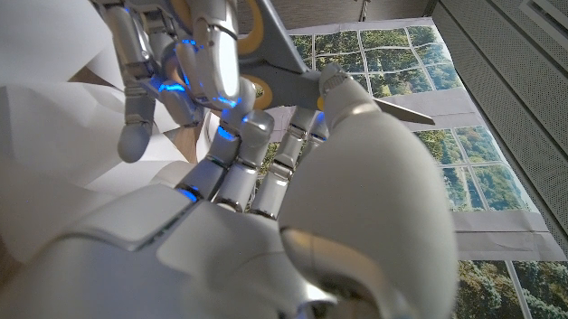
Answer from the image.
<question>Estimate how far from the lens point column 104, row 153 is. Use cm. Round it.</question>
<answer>18 cm</answer>
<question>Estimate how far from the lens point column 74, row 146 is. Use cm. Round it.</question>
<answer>18 cm</answer>
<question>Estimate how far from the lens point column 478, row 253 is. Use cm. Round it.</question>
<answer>43 cm</answer>
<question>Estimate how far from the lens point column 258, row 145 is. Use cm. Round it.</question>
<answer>11 cm</answer>
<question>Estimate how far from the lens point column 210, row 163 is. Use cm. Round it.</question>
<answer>11 cm</answer>
